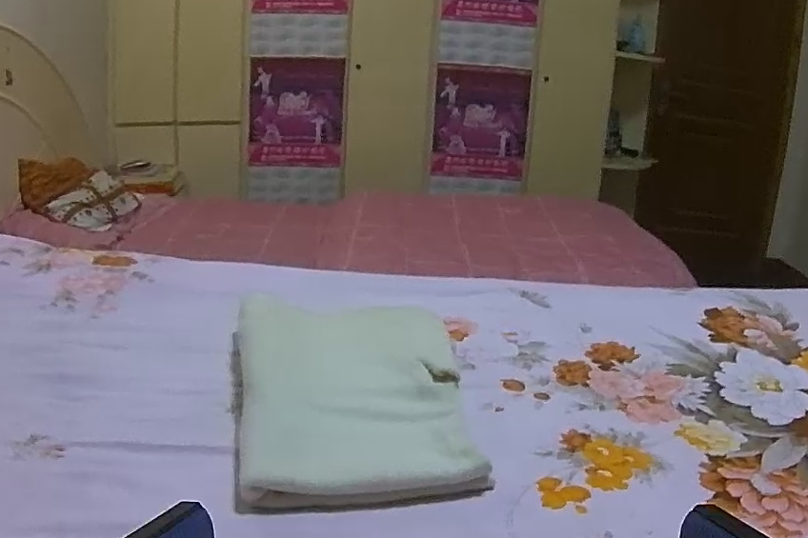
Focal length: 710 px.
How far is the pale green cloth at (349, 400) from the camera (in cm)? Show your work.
Real size ≈ 17.4 cm
Edges: (233, 404), (460, 397)
Size in pixels = √((460 − 233)² + (404 − 397)²) = 227 px
Distance from the camera = focal length × real size / size in pixels = 710 × 17.4 / 227 = 54.4 cm
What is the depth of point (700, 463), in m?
0.532
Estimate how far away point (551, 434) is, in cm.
56.0
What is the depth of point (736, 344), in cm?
74.7
